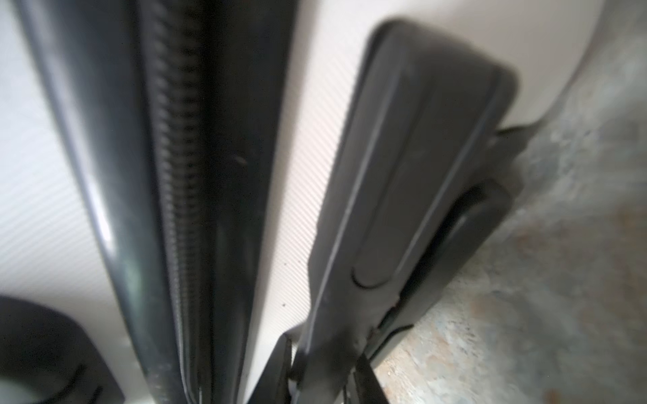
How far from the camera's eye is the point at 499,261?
0.086 m

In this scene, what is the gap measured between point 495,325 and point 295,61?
10.8 centimetres

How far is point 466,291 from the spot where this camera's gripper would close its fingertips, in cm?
7.1

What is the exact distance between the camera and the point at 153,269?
0.058 m

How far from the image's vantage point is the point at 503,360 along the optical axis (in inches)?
3.26

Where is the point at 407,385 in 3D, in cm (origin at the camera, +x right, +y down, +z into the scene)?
(5.4, 8.7, 12.7)

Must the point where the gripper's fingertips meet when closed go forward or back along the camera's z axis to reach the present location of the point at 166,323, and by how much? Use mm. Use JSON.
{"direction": "back", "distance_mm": 24}

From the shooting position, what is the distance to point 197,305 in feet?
0.224

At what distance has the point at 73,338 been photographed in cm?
6.6

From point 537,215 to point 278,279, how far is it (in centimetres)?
8.9

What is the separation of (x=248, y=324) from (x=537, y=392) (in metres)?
0.098

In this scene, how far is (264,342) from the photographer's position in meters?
0.091

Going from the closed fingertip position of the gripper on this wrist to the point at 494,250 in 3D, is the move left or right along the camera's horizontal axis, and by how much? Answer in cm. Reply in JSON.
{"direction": "right", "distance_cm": 7.3}

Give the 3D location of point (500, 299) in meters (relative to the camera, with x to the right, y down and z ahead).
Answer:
(0.071, 0.029, 0.085)

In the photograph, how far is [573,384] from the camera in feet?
0.216

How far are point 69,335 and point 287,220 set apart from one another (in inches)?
2.76

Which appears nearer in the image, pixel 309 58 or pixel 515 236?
pixel 309 58

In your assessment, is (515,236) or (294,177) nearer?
(294,177)

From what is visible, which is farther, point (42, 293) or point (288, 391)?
point (288, 391)

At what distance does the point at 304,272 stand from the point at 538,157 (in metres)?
0.088

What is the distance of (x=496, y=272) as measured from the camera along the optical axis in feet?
0.287

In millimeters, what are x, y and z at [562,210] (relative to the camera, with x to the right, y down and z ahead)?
(78, -2, 71)

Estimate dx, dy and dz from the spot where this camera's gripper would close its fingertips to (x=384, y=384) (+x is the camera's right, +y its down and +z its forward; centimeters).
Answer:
(4.8, 4.9, 5.0)

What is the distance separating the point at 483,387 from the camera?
8.9 cm

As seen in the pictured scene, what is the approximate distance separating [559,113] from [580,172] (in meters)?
0.019
